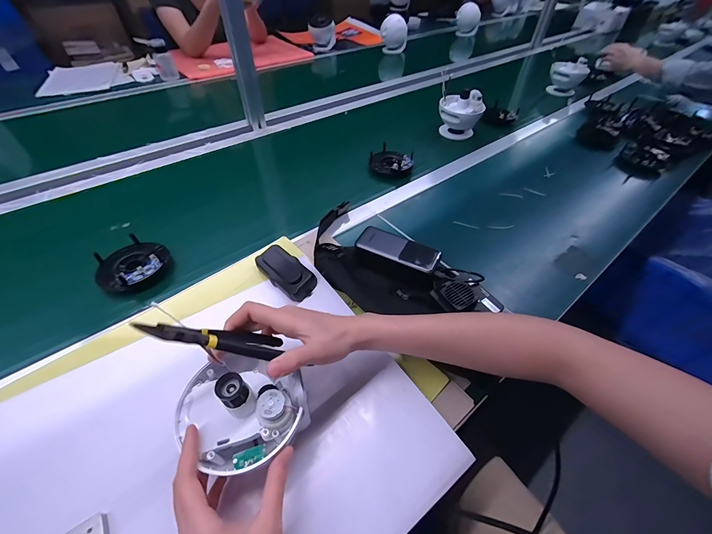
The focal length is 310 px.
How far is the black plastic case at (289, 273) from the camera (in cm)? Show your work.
Opposite edges: (264, 251), (310, 295)
Actual size ~ 9.9 cm
Apparent size = sqrt((310 - 264)**2 + (295 - 251)**2) = 64 px
Distance from the camera = focal length * actual size / apparent size = 310 * 9.9 / 64 = 48.0 cm
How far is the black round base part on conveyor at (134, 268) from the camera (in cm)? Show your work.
Opposite edges: (96, 284), (166, 247)
Actual size ~ 12.6 cm
Apparent size = sqrt((166 - 96)**2 + (284 - 247)**2) = 79 px
Distance from the camera = focal length * actual size / apparent size = 310 * 12.6 / 79 = 49.4 cm
